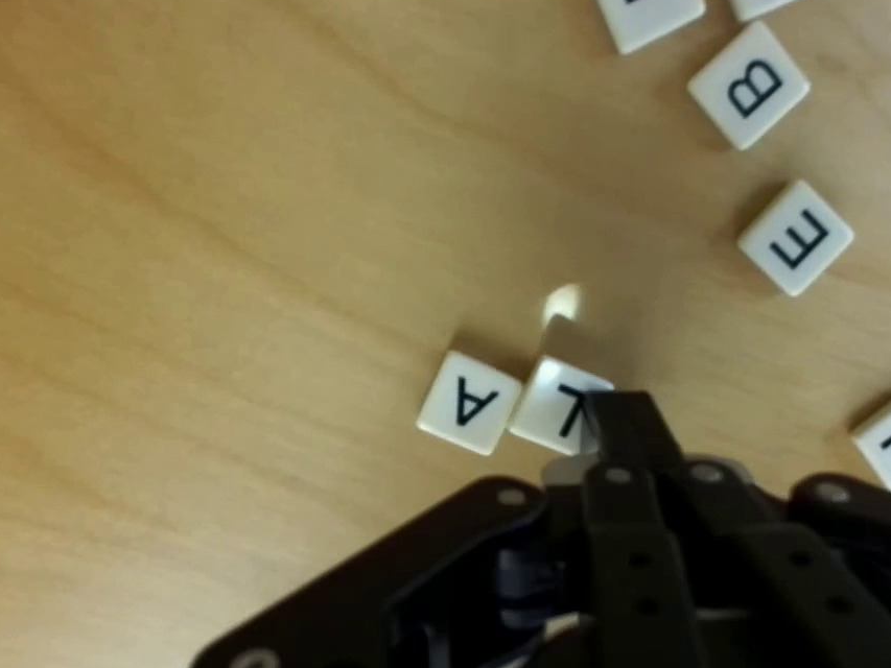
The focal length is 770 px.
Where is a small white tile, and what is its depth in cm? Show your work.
Position in the image: (751, 85)
Endpoints: (713, 119), (787, 52)
Apparent span = sqrt((787 - 713)^2 + (119 - 52)^2) = 100 px
True span: about 2.0 cm
Distance from the camera = focal length * true span / apparent span = 770 * 2.0 / 100 = 15.4 cm
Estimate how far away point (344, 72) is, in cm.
15.5
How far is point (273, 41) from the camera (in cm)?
15.3
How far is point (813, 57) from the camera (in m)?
0.161
